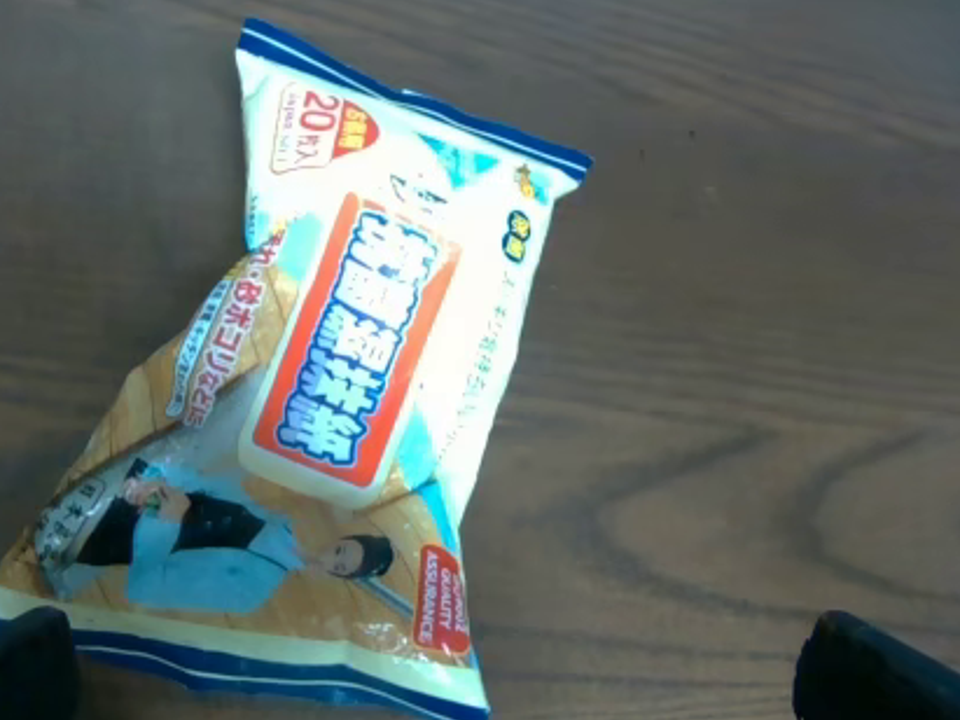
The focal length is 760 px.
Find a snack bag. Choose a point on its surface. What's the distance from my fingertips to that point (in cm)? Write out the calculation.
Where the fingertips would meet: pixel (426, 652), depth: about 9.5 cm
Snack bag: pixel (237, 548), depth: about 20.4 cm
Forward = object depth - fingertip depth = 20.4 - 9.5 = 10.9 cm
Right of the fingertips: about -5.2 cm
Down from the fingertips: about 1.0 cm
Distance = sqrt(forward^2 + right^2 + down^2) = sqrt(10.9^2 + (-5.2)^2 + 1.0^2) = 12.1 cm
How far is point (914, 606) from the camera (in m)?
0.30
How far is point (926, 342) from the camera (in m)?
0.37
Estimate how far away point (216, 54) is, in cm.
31.7
